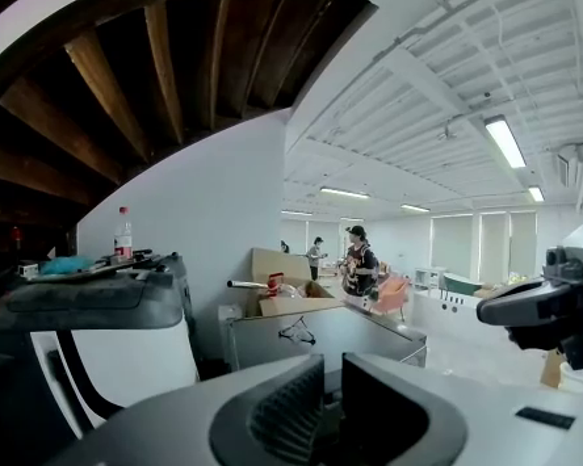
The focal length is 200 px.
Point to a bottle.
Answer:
[122,235]

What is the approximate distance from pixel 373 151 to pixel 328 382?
3236 millimetres

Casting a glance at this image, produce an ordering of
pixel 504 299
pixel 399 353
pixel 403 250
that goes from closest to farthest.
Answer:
pixel 504 299, pixel 399 353, pixel 403 250

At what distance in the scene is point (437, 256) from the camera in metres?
5.15

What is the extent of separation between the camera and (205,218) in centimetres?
167.2

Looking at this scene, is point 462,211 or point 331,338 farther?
point 462,211

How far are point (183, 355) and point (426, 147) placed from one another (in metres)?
3.37

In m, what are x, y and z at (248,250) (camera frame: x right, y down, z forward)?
(-0.393, 0.152, 1.831)

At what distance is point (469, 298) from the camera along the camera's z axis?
2.43 m

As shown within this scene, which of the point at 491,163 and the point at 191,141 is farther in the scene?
the point at 491,163

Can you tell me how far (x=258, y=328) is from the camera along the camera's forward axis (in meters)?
0.73

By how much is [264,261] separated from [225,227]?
45.6cm

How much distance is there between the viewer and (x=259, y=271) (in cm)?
170.4

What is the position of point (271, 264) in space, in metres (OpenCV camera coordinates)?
(-0.188, 0.282, 1.790)

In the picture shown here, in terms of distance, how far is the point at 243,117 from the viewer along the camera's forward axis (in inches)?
66.34

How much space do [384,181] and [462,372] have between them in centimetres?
385.7

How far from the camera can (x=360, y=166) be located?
3.44 meters

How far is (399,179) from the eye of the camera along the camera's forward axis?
12.448 feet
